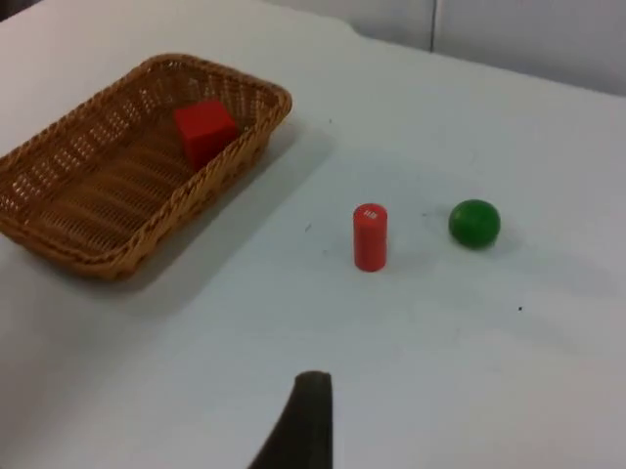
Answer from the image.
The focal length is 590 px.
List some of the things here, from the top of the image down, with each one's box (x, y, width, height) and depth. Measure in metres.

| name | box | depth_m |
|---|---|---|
| brown wicker basket | [0, 55, 291, 224] | 0.612 |
| red cube | [174, 101, 66, 70] | 0.588 |
| green ball | [449, 199, 52, 50] | 0.521 |
| red cylinder | [353, 203, 34, 69] | 0.492 |

